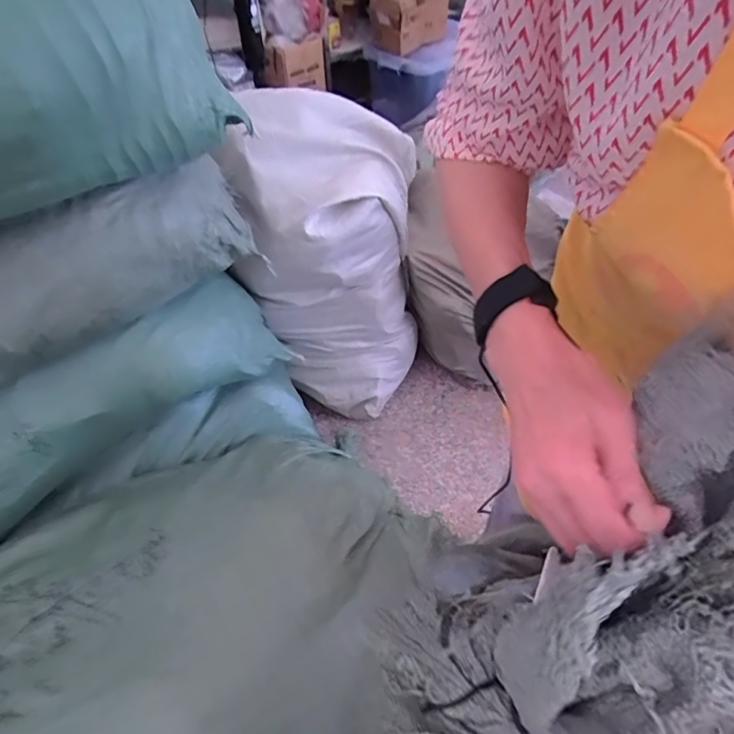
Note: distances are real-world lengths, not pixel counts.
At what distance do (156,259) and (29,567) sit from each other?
525 mm

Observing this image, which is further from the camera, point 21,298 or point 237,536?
point 237,536

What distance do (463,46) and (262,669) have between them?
0.769 meters

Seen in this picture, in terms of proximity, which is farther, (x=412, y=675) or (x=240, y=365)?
(x=240, y=365)

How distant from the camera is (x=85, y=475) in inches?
37.19

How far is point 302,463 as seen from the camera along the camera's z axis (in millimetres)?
1001

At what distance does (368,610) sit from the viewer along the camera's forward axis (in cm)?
78.4

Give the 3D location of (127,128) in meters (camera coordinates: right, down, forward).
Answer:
(-0.342, -0.341, 0.701)

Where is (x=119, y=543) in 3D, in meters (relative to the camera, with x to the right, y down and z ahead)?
(-0.403, 0.288, 0.798)

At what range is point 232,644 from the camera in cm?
70.1

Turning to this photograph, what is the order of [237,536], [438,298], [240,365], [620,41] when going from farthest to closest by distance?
1. [438,298]
2. [240,365]
3. [237,536]
4. [620,41]

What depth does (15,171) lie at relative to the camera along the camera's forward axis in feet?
1.923

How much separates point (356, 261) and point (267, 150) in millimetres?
299

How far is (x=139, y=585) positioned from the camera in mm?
735

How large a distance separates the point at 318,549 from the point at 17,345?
0.543 meters

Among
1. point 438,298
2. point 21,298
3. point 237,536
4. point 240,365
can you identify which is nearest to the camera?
point 21,298

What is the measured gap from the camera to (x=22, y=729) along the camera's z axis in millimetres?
599

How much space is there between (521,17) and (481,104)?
8.7 centimetres

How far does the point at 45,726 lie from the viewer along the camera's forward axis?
0.600 meters

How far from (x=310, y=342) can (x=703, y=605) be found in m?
1.122

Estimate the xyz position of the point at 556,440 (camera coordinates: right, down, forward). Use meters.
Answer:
(0.106, 0.041, 0.275)

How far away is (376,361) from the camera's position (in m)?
1.316

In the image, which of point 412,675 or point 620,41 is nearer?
point 620,41
